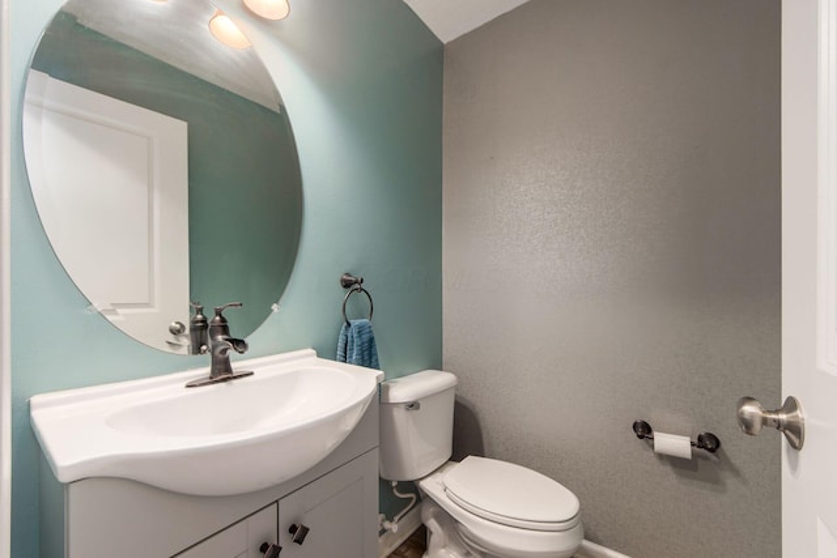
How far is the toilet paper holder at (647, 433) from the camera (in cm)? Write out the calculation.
Endpoints: (632, 427), (720, 444)
Actual size ~ 31.0 cm
Size in the image = sqrt((720 - 632)**2 + (444 - 427)**2) = 90 px
Focal length ~ 360 px
Depth = focal length * actual size / size in the image = 360 * 31.0 / 90 = 124.0 cm
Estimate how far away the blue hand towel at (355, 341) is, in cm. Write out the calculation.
Endpoints: (361, 318), (361, 366)
Actual size ~ 16.9 cm
Size in the image = 366 - 318 = 48 px
Depth = focal length * actual size / size in the image = 360 * 16.9 / 48 = 126.7 cm
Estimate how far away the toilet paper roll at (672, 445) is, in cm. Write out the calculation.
Endpoints: (653, 442), (692, 448)
Actual size ~ 14.0 cm
Size in the image = sqrt((692 - 653)**2 + (448 - 442)**2) = 39 px
Depth = focal length * actual size / size in the image = 360 * 14.0 / 39 = 129.2 cm
